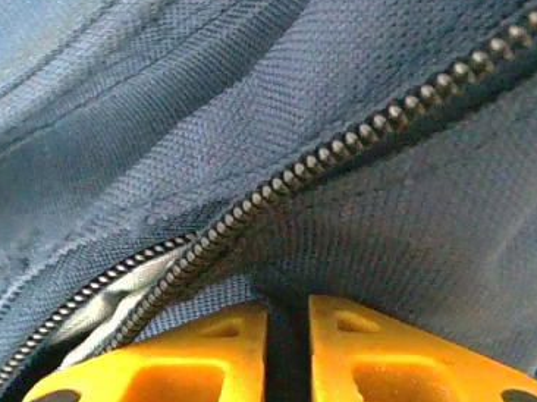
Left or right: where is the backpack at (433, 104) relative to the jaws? right
